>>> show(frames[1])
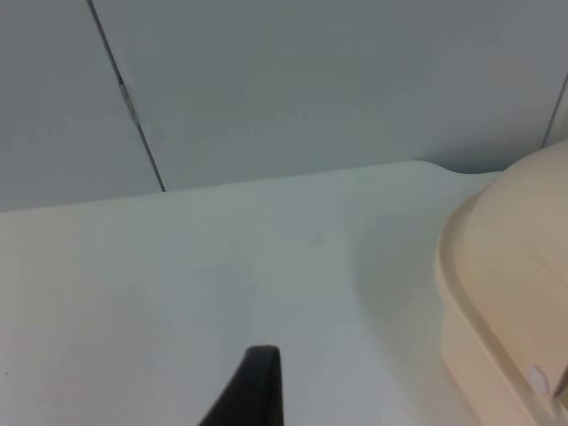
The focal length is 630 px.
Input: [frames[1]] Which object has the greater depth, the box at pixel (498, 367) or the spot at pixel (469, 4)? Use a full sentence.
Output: Of the box at pixel (498, 367) and the spot at pixel (469, 4), the more distant from the viewpoint is the spot at pixel (469, 4).
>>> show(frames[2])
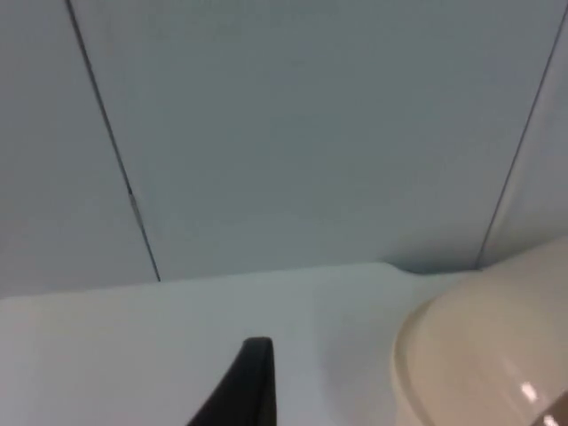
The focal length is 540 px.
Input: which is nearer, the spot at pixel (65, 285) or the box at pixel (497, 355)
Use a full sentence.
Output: Of the spot at pixel (65, 285) and the box at pixel (497, 355), the one in front from the camera's view is the box at pixel (497, 355).
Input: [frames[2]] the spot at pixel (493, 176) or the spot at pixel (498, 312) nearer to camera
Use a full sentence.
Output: From the camera's viewpoint, the closer of the spot at pixel (493, 176) and the spot at pixel (498, 312) is the spot at pixel (498, 312).
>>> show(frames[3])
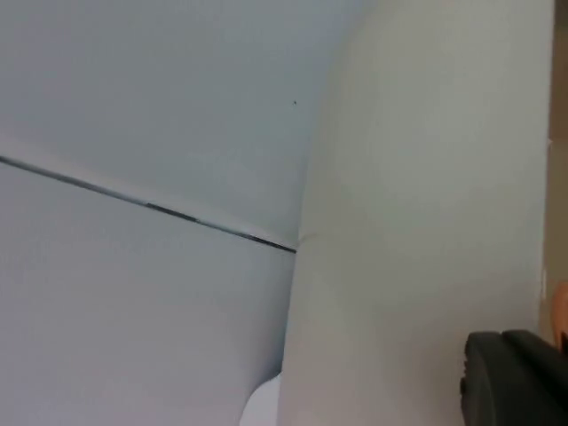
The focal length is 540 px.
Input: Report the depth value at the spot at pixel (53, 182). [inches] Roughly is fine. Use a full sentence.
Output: The spot at pixel (53, 182) appears at a camera distance of 12 inches.
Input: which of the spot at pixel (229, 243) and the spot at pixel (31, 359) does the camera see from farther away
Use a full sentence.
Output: For the spot at pixel (229, 243) versus the spot at pixel (31, 359), the deeper object is the spot at pixel (229, 243).
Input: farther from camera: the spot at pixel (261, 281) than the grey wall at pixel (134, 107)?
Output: Yes
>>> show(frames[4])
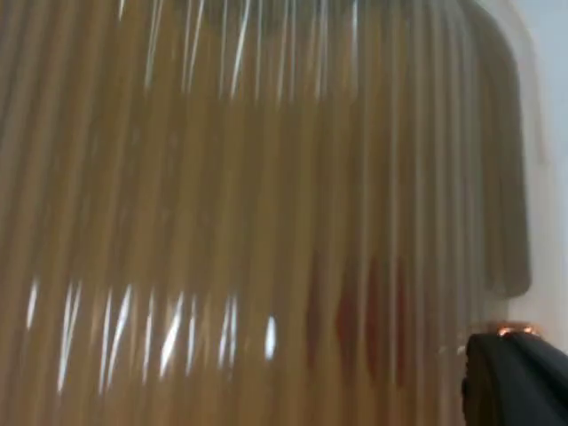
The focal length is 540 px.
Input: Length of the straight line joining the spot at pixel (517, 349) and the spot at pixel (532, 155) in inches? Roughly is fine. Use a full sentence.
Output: The spot at pixel (517, 349) and the spot at pixel (532, 155) are 9 inches apart.
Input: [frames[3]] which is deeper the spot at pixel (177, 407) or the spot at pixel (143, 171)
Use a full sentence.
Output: Measured from the camera, the farther of the spot at pixel (177, 407) and the spot at pixel (143, 171) is the spot at pixel (177, 407).
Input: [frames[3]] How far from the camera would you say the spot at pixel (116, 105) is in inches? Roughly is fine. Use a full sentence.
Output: From the lens, the spot at pixel (116, 105) is about 12 inches away.
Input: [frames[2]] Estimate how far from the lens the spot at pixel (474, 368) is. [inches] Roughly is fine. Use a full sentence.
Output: Looking through the camera, the spot at pixel (474, 368) is about 14 inches away.
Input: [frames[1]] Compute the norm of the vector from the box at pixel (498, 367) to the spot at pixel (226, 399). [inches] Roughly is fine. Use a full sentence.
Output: The distance separating the box at pixel (498, 367) and the spot at pixel (226, 399) is roughly 12 inches.
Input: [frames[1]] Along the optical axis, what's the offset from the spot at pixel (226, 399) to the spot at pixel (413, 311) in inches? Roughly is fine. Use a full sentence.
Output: Seen from the camera, the spot at pixel (413, 311) lies further off than the spot at pixel (226, 399) by about 18 inches.
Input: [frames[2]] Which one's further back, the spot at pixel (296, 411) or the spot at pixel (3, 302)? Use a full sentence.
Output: As for the spot at pixel (296, 411) and the spot at pixel (3, 302), the farther away is the spot at pixel (3, 302).
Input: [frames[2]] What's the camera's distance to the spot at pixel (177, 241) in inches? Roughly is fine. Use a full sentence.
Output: The spot at pixel (177, 241) appears at a camera distance of 24 inches.
